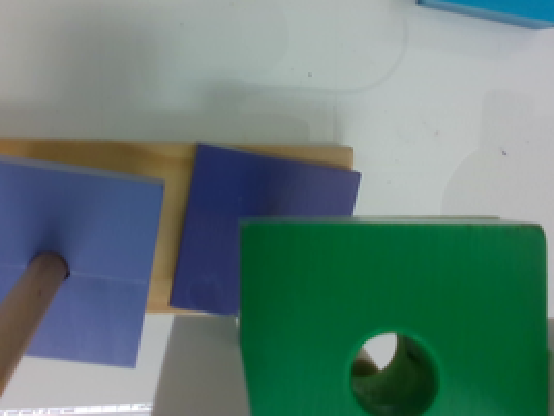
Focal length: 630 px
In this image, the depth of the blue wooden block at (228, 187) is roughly 29 cm.
